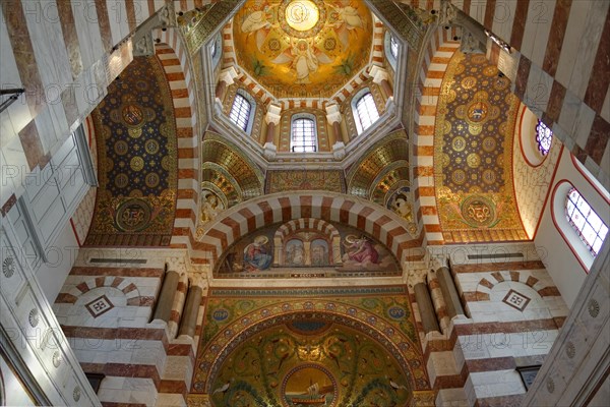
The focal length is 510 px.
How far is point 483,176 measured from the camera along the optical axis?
1136 centimetres

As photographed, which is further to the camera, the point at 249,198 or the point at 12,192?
the point at 249,198

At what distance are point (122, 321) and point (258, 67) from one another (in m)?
10.0

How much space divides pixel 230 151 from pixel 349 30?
21.1 feet

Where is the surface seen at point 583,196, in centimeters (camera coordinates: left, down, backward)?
(-481, -11, -880)

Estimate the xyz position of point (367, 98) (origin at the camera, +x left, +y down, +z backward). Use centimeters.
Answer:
(-190, -320, -1545)

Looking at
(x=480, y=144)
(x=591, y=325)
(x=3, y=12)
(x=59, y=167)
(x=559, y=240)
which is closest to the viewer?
(x=3, y=12)

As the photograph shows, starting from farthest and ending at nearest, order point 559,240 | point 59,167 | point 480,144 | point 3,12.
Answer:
point 480,144 > point 559,240 > point 59,167 > point 3,12

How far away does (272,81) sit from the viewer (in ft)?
54.6

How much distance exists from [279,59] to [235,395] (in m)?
10.9

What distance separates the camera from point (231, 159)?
13.1 meters

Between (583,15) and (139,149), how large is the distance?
886cm

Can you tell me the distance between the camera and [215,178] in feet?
42.7

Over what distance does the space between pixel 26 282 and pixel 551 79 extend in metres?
5.96

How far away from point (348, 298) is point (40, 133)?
7.05 meters

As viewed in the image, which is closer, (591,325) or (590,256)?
(591,325)

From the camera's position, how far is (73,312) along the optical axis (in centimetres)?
923

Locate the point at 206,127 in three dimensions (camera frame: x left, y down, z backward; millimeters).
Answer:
(2406, -1857, -12461)

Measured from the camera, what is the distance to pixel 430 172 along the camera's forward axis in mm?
11367

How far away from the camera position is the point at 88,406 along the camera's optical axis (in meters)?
6.86

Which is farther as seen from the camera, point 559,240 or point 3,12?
point 559,240

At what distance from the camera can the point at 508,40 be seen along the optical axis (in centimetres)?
564

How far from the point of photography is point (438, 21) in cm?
724
